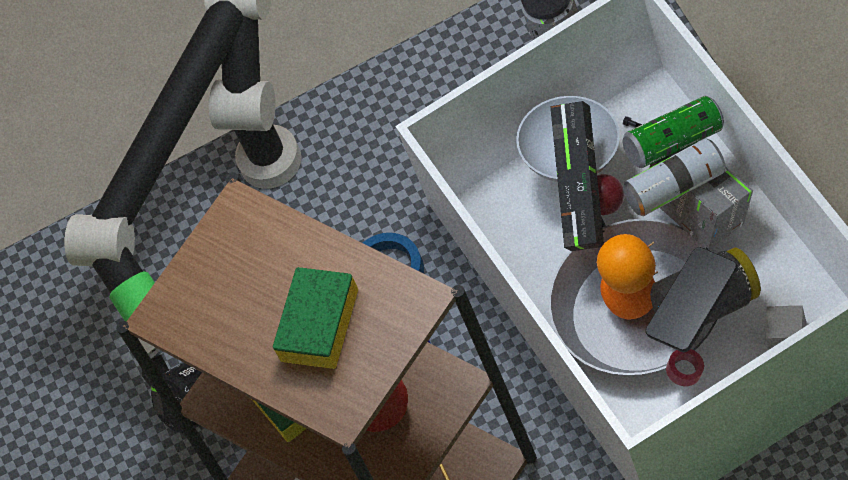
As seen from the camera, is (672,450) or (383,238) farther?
(383,238)

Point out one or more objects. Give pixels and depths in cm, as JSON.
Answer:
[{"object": "phone", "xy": [691, 299], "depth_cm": 410.3}, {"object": "sponge", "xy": [315, 317], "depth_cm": 378.8}]

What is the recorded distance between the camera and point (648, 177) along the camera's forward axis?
4183mm

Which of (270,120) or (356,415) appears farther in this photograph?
(270,120)

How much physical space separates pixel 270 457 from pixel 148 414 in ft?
1.33

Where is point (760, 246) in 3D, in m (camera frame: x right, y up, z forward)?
(0.461, -0.009, 4.295)

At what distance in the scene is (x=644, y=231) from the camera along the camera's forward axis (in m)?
4.31

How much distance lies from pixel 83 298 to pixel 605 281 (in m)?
0.80

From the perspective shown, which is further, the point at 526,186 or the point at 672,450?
the point at 526,186

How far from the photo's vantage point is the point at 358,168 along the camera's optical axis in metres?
4.50

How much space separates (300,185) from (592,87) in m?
0.45

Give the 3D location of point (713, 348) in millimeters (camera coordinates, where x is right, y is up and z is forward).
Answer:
(391, -147, 4234)

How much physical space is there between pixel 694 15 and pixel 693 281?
1270mm

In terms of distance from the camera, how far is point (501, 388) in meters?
4.02

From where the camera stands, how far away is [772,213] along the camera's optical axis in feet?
14.16

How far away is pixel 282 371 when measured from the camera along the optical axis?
12.485 ft

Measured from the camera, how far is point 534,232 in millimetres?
4383

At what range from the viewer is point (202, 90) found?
14.172 ft
